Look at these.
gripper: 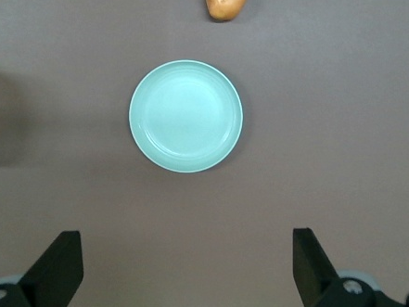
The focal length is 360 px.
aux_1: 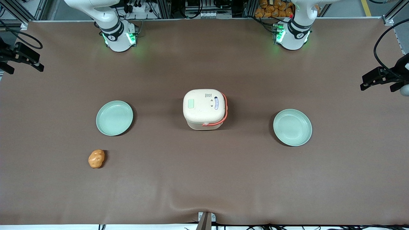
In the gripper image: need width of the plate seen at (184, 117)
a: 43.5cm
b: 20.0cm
b
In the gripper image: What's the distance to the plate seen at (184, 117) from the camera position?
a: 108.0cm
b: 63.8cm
b
